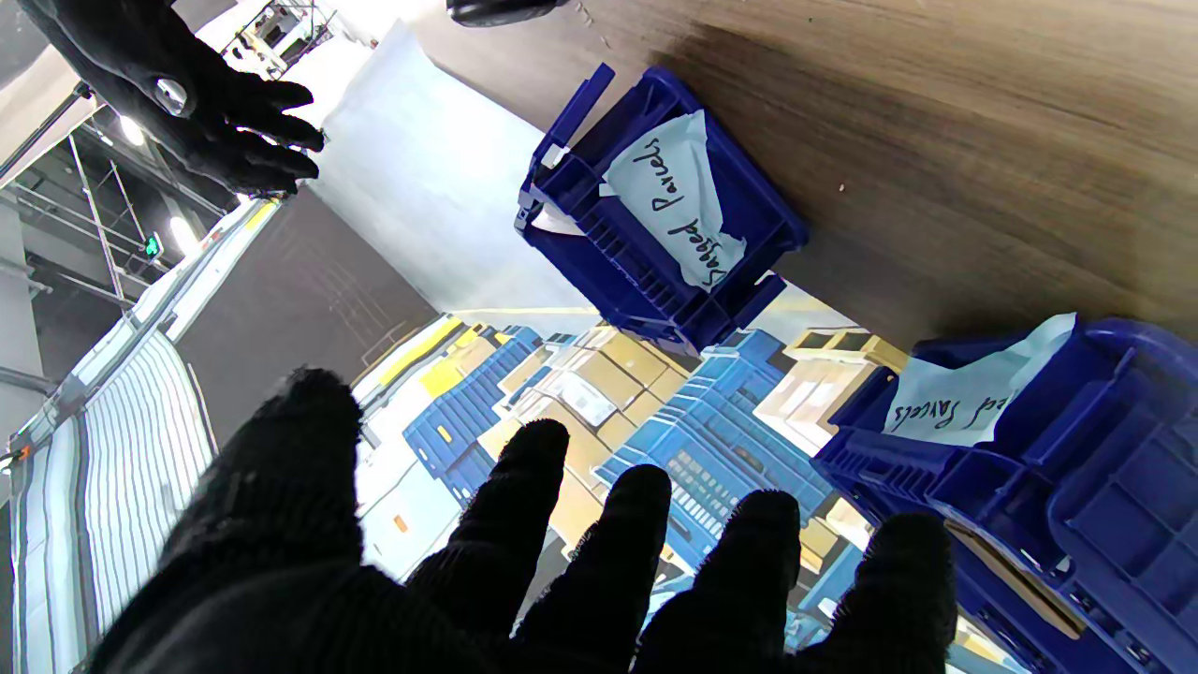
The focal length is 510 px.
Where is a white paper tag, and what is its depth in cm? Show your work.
Pixel: (659, 181)
Edges: (637, 139), (744, 247)
Size in pixels = √((744 - 637)² + (247 - 139)²) = 152 px
True size ≈ 11.8 cm
Depth = focal length × true size / size in pixels = 510 × 11.8 / 152 = 39.6 cm
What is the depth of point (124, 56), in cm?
25.1
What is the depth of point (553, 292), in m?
0.723
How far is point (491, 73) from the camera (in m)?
0.758
